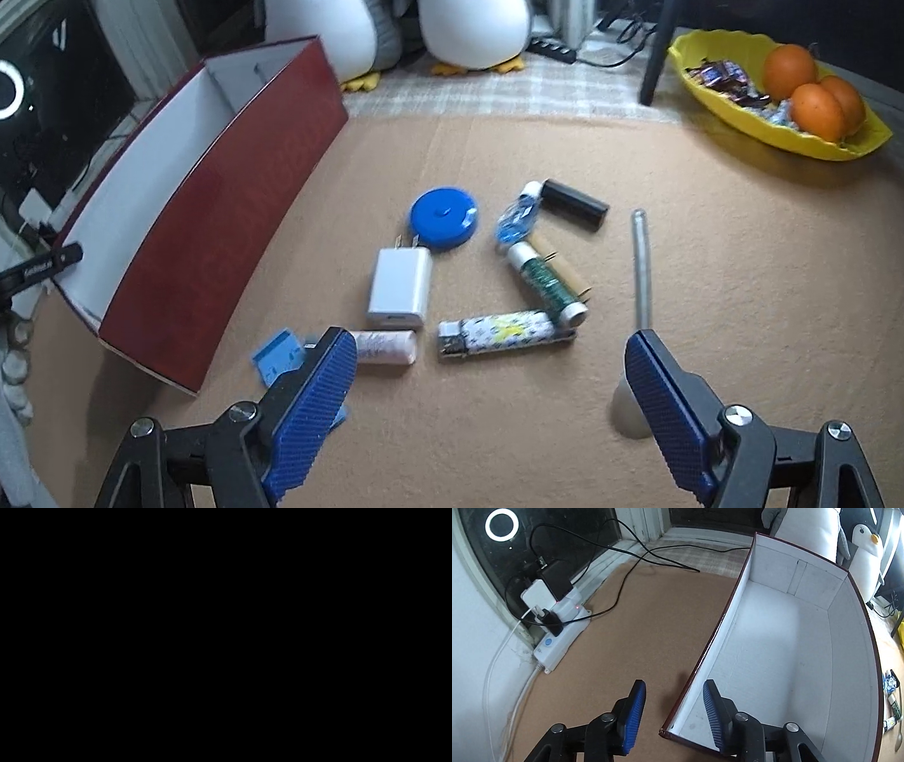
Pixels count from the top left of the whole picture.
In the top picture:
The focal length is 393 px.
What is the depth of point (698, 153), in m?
0.322
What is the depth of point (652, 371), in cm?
9.1
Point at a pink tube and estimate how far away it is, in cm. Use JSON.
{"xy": [386, 347], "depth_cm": 21.9}
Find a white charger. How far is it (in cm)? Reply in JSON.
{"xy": [400, 287], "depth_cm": 23.9}
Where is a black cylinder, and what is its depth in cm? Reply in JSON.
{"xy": [574, 203], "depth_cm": 28.0}
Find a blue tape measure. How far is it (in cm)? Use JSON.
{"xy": [445, 218], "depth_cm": 28.1}
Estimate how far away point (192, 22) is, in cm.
50.1
